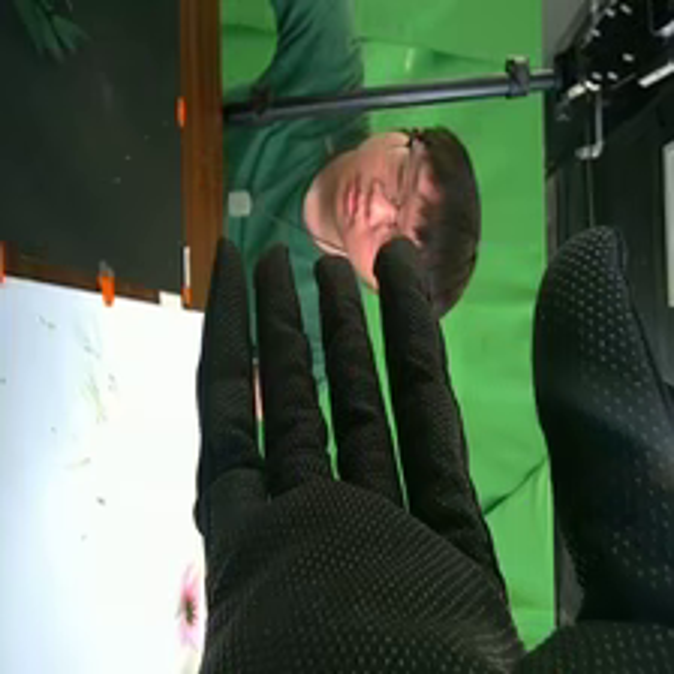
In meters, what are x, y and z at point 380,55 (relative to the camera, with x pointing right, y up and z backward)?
(0.167, 0.650, -1.401)

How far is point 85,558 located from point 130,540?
0.044 metres

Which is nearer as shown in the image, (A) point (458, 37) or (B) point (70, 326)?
(B) point (70, 326)

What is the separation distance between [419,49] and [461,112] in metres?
0.232

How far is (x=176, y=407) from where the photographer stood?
0.343 m

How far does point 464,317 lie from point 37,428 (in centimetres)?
139.9

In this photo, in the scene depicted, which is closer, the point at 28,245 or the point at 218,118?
the point at 28,245

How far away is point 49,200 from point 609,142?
2.744 metres

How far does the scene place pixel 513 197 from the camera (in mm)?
1425

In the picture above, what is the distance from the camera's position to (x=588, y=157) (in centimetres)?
225.4

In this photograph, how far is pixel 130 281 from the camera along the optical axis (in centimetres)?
27.9

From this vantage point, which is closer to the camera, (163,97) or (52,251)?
(52,251)

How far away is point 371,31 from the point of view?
1.391 metres

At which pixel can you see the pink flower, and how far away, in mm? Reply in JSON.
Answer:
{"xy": [188, 606], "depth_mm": 350}

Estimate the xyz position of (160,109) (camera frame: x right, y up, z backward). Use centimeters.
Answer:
(-17.7, 12.5, -33.4)

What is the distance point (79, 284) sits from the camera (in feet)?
0.746

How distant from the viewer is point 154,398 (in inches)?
12.16

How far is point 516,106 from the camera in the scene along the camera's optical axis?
1.430m
